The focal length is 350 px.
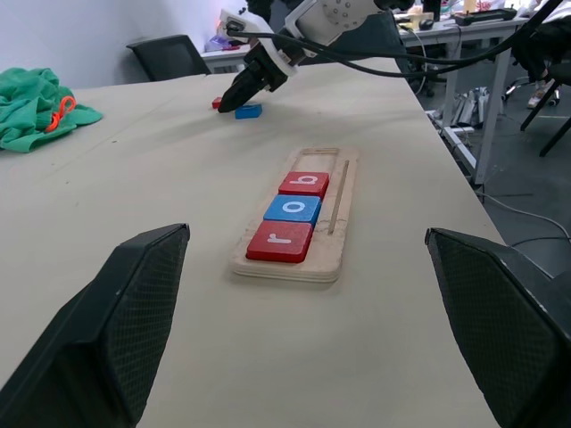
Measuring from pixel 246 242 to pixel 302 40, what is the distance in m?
0.30

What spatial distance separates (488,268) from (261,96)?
1.535ft

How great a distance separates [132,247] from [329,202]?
16.2 cm

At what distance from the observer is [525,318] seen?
6.1 centimetres

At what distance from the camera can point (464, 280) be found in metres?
0.08

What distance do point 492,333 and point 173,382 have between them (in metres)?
0.09

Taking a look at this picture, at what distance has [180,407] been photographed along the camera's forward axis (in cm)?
10.1

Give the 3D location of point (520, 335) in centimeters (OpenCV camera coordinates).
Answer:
(4.2, 2.2, 6.2)

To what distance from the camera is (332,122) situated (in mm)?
376

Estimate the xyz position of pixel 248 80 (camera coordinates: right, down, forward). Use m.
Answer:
(-0.045, -0.167, 0.429)

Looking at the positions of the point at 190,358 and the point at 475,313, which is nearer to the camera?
the point at 475,313

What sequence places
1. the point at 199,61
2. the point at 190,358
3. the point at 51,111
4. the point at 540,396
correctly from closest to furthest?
1. the point at 540,396
2. the point at 190,358
3. the point at 51,111
4. the point at 199,61

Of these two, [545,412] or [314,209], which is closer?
[545,412]

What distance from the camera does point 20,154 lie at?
43.6 cm

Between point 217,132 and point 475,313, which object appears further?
point 217,132

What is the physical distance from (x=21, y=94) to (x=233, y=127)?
0.34 meters

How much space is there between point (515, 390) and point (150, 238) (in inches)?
3.13

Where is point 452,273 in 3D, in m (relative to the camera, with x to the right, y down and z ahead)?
(0.042, 0.014, 0.087)

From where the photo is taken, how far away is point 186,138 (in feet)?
1.31

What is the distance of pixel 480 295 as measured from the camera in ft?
0.24

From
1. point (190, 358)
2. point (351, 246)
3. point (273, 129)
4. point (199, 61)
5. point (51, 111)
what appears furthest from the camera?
point (199, 61)

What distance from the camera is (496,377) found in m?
0.07

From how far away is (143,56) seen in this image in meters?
0.95
